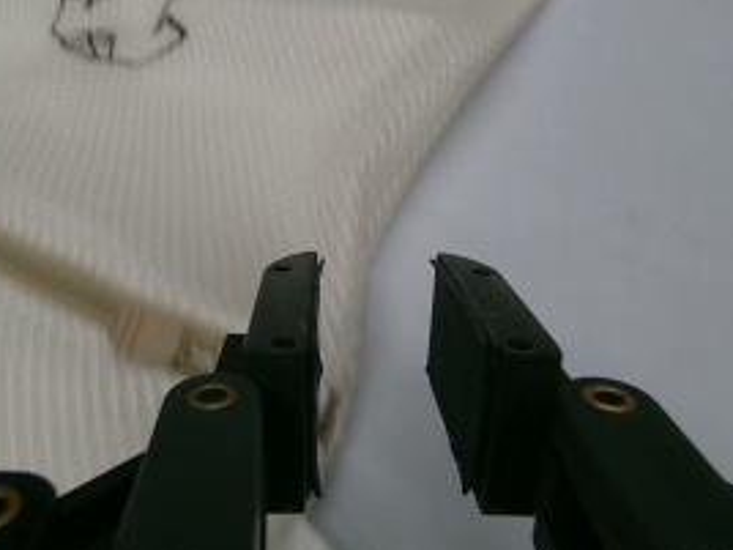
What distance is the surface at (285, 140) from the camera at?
196 mm

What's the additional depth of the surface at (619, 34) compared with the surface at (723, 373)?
75 mm

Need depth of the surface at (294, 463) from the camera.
81 mm

